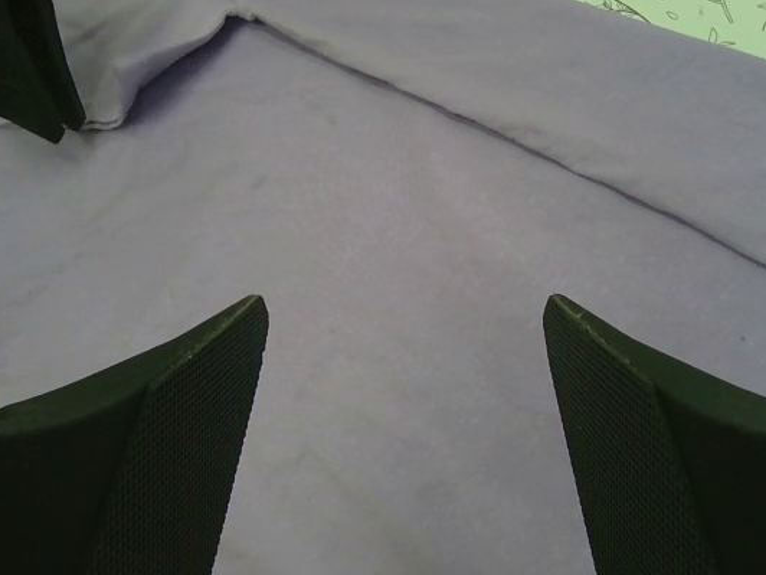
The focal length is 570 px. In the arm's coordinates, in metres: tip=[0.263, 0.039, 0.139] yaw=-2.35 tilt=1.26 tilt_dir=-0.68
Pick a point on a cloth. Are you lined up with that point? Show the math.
Cloth: pixel (346, 156)
Where the gripper would land if lowered straight down: (483, 372)
Error right in the picture ~ -0.072 m
Error up in the picture ~ 0.123 m
Picture right, in the arm's axes = (cos(yaw), sin(yaw)) = (cos(-2.35), sin(-2.35)) = (-0.703, -0.711)
Picture up, in the arm's axes = (-sin(yaw), cos(yaw)) = (0.711, -0.703)
Move = error right * picture right + error up * picture up = -0.072 * (-0.703, -0.711) + 0.123 * (0.711, -0.703) = (0.138, -0.035) m
Target = tip + move = (0.263, 0.039) + (0.138, -0.035) = (0.401, 0.004) m
Length of the move = sqrt(0.138**2 + (-0.035)**2) = 0.142 m
Lined up (within 0.02 m)? 0.142 >= 0.02, so no
